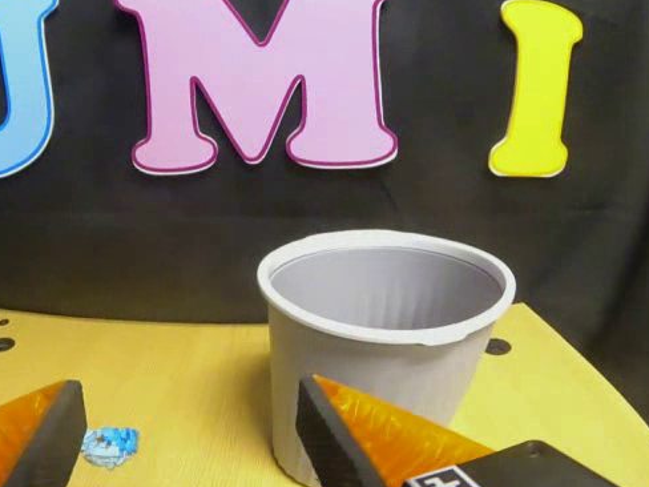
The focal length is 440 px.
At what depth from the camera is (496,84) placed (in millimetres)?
485

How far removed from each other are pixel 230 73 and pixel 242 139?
9.0 cm

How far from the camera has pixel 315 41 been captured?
0.447 meters

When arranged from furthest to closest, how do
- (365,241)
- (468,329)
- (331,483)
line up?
(365,241) > (468,329) > (331,483)

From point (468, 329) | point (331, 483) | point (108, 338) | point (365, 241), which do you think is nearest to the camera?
point (331, 483)

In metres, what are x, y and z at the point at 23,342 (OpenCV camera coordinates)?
(-0.463, 0.199, 0.542)

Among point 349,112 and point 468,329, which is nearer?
point 468,329

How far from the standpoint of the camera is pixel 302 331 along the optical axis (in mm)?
273

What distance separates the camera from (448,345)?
0.835 ft

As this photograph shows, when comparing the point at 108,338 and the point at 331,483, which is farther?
the point at 108,338

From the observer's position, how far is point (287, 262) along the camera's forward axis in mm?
369

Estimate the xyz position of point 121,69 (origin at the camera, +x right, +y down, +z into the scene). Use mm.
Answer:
(-238, -245, 439)

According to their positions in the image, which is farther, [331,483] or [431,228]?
[431,228]

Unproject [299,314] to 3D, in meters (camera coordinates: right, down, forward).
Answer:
(-0.014, 0.051, 0.268)

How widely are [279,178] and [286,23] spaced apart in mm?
215

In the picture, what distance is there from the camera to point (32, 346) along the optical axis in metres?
0.539

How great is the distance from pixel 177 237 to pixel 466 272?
37.2 centimetres

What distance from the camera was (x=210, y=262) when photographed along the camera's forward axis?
568mm

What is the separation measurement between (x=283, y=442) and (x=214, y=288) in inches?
11.70

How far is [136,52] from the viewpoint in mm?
433

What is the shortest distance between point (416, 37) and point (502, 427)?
1.678 ft

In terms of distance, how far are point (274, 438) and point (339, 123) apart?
39.6cm

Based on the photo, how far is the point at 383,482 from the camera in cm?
9.2
